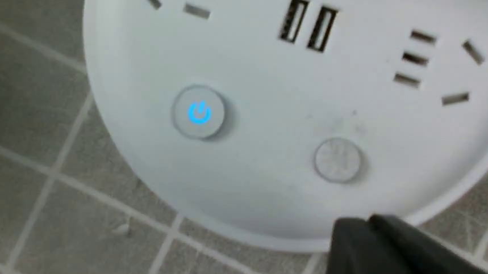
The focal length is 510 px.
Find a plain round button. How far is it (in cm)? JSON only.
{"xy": [338, 160], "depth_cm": 14.8}
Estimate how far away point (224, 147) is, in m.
0.15
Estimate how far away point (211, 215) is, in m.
0.16
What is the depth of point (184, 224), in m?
0.18
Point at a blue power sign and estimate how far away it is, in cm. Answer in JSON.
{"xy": [199, 112], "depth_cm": 14.9}
